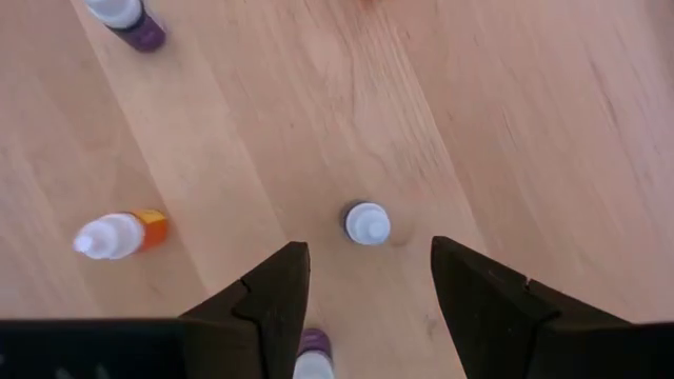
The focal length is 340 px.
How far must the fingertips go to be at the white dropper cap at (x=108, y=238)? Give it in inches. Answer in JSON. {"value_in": 3.9}
